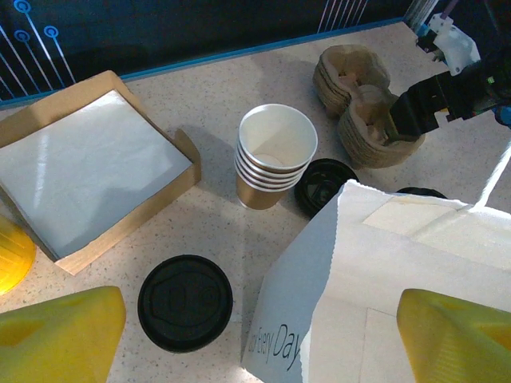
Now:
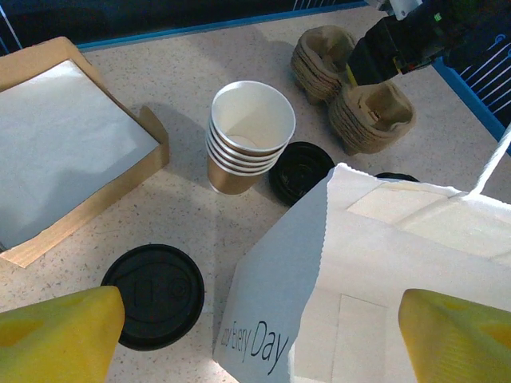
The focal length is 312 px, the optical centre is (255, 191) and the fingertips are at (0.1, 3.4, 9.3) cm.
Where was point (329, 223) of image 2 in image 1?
[343, 236]
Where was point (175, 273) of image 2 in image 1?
[206, 281]
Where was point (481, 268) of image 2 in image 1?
[498, 279]
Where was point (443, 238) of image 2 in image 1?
[457, 249]
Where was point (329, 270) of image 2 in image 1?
[350, 281]
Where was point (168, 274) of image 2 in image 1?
[200, 282]
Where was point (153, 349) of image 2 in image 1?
[185, 352]
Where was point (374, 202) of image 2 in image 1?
[387, 215]
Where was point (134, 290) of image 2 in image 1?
[169, 297]
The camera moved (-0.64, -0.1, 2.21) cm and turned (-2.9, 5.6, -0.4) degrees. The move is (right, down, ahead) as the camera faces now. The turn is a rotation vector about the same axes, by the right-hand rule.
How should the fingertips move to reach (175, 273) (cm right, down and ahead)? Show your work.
Same point in image 1: (206, 281)
Lens distortion: small
Corrected for the turn = (206, 281) rotated by (2.9, -5.6, 0.4) degrees = (174, 265)
Disparity in y = 265 − 273 = -8 px, too small to triangulate
Estimated depth ≈ 27.0 cm
Right of the camera = (x − centre x) × depth / focal length = (175 − 255) × 27.0 / 312 = -6.9 cm
Down from the camera = (y − centre y) × depth / focal length = (273 − 191) × 27.0 / 312 = 7.1 cm
Offset = (right, down, depth) − fingertips = (-6.9, 7.1, 27.0) − (0.1, 3.4, 9.3) = (-7.0, 3.7, 17.7) cm
Between the fingers? no
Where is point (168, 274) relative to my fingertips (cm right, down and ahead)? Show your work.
Same point in image 1: (200, 282)
Lens distortion: small
Corrected for the turn = (200, 282) rotated by (2.9, -5.6, 0.4) degrees = (168, 266)
Disparity in y = 266 − 274 = -8 px, too small to triangulate
Estimated depth ≈ 26.8 cm
Right of the camera = (x − centre x) × depth / focal length = (168 − 255) × 26.8 / 312 = -7.5 cm
Down from the camera = (y − centre y) × depth / focal length = (274 − 191) × 26.8 / 312 = 7.1 cm
Offset = (right, down, depth) − fingertips = (-7.5, 7.1, 26.8) − (0.1, 3.4, 9.3) = (-7.6, 3.7, 17.5) cm
Between the fingers? no
